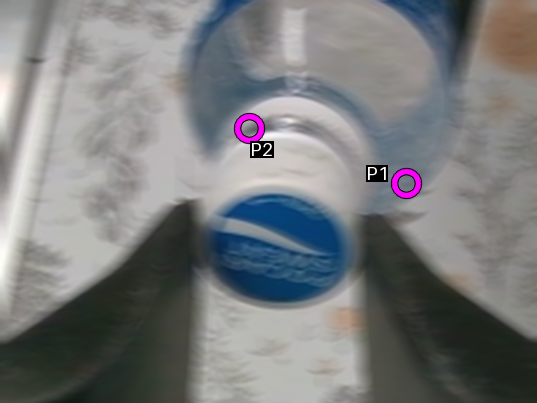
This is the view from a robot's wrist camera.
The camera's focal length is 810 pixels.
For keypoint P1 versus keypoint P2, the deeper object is keypoint P1.
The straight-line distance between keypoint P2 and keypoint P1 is 4.9 cm.
